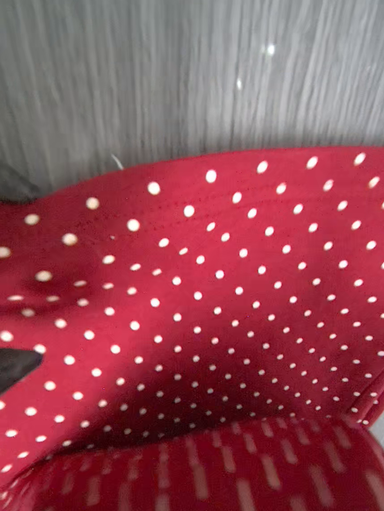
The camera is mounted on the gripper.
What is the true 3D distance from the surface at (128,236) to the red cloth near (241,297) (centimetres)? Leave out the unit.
5.5

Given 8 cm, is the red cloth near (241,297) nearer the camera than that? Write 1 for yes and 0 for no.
0

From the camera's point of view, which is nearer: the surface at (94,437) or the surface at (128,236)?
surface at (128,236)

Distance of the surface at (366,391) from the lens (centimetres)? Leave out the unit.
18.1

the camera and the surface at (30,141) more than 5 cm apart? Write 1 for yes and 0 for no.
1

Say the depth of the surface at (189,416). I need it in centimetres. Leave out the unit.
15.5

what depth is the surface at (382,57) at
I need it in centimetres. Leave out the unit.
10.3

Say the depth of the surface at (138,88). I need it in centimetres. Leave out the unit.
9.3

